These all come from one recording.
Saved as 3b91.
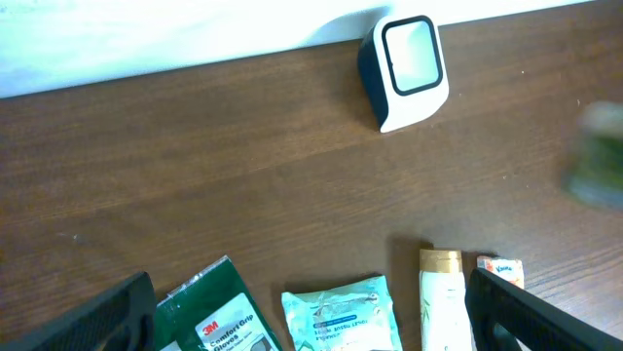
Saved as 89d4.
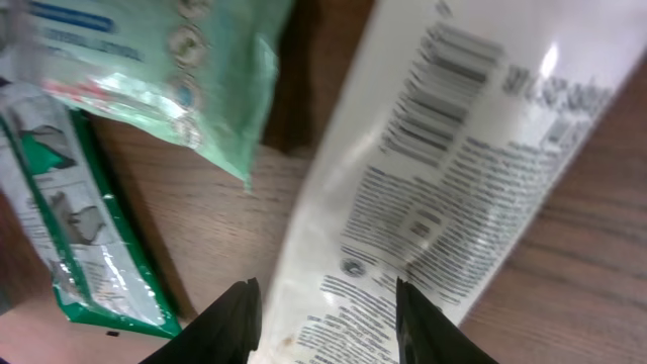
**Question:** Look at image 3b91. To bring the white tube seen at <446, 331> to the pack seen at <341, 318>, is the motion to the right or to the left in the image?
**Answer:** Left

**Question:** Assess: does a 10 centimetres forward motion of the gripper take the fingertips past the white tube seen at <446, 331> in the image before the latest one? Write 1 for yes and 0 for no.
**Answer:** 0

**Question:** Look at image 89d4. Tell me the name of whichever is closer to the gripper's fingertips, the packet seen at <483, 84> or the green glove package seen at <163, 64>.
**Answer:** The packet

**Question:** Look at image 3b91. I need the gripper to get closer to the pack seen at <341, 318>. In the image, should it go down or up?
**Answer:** Down

